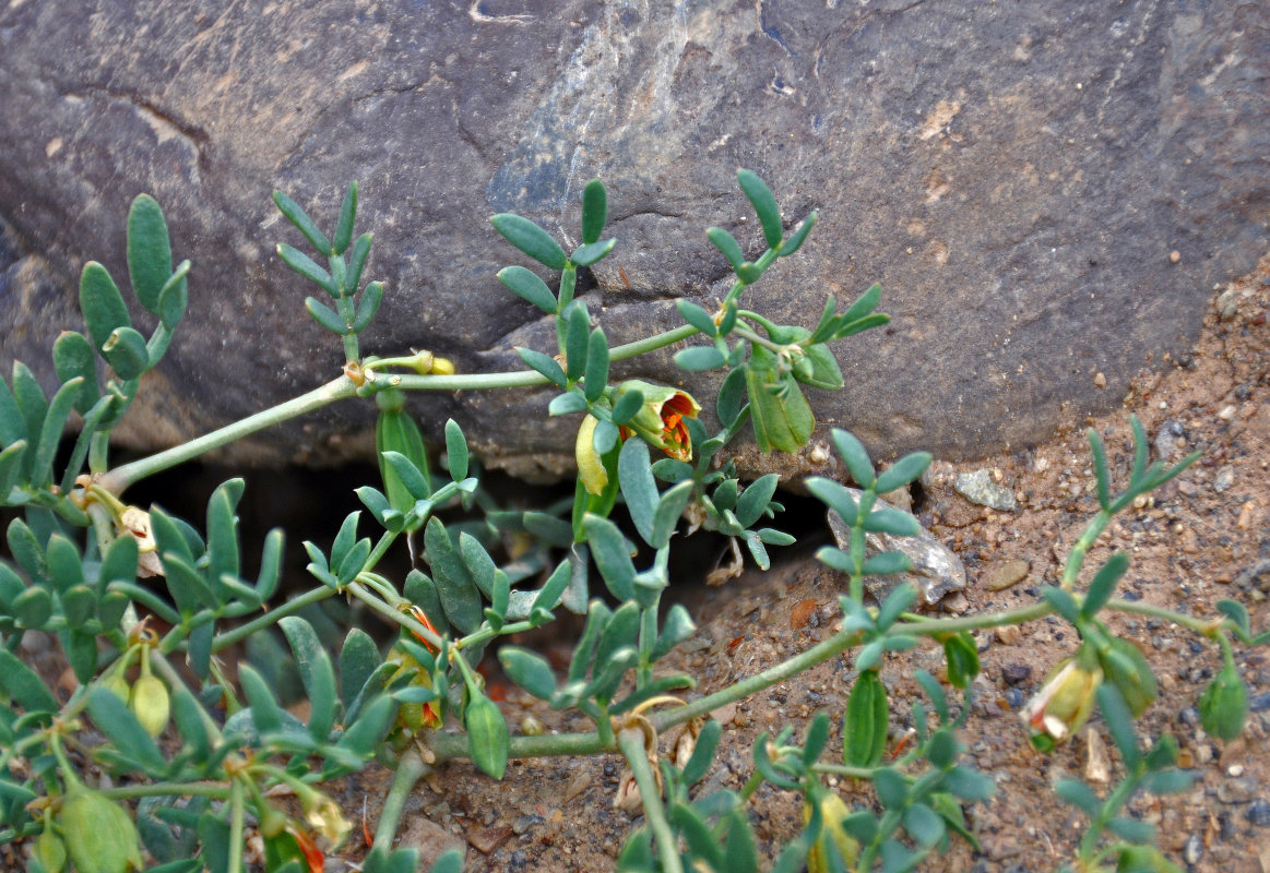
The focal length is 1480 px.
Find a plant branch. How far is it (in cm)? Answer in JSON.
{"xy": [227, 434], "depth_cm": 20.4}
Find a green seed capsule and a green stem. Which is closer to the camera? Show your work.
Green seed capsule: at (1224, 704), depth ≈ 17.1 cm
Green stem: at (333, 396), depth ≈ 21.2 cm
Compare the depths: 17.1 < 21.2
Closer: green seed capsule
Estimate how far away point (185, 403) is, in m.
0.25
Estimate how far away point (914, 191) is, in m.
0.22
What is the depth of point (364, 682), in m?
0.20
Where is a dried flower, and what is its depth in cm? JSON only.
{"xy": [1064, 700], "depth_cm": 17.0}
